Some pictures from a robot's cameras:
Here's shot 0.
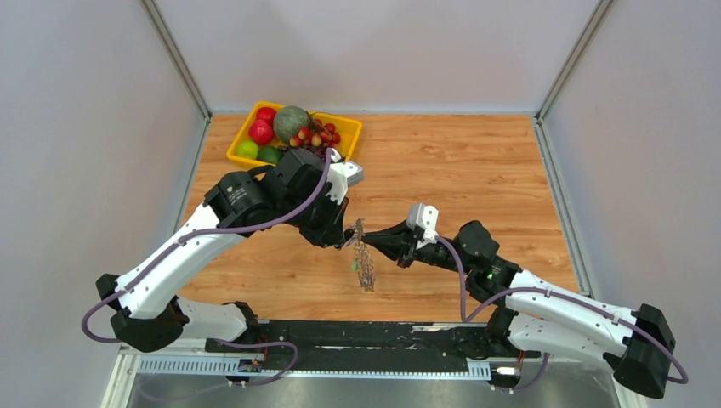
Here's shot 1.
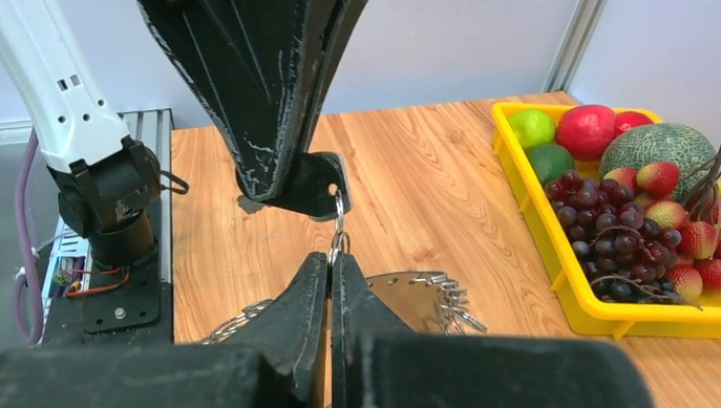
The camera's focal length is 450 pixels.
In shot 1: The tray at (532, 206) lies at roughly 56.1cm from the camera.
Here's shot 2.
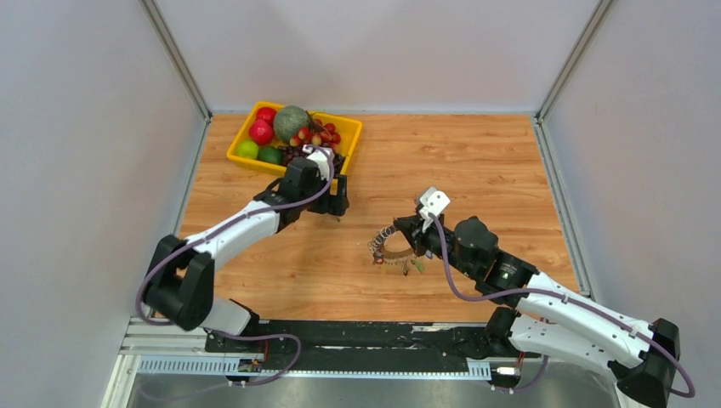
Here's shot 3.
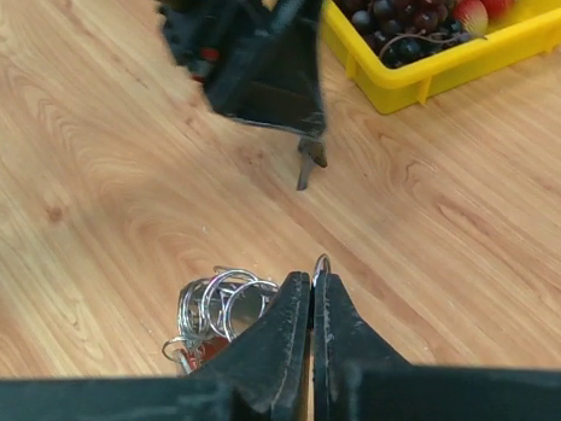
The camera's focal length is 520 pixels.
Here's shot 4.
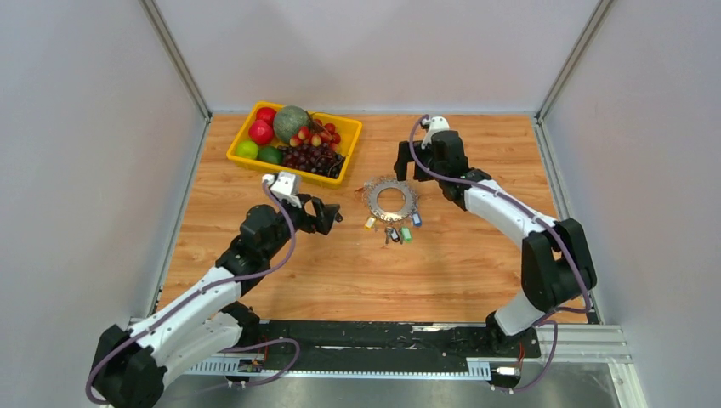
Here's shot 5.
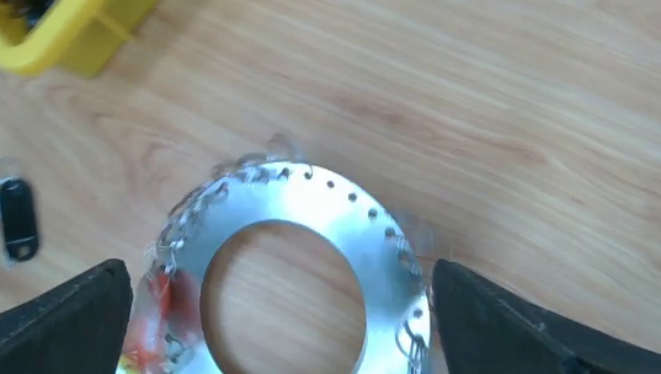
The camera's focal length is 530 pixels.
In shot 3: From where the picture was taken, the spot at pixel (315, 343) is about 9.3cm away.
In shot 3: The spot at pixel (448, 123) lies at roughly 46.7cm from the camera.
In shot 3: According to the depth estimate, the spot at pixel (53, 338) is 38.1cm from the camera.
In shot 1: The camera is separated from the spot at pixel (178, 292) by 46.2cm.
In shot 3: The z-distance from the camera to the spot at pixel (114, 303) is 39.3cm.
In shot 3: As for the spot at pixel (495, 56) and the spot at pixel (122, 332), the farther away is the spot at pixel (495, 56).
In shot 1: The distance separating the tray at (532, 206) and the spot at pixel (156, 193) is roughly 42.8cm.
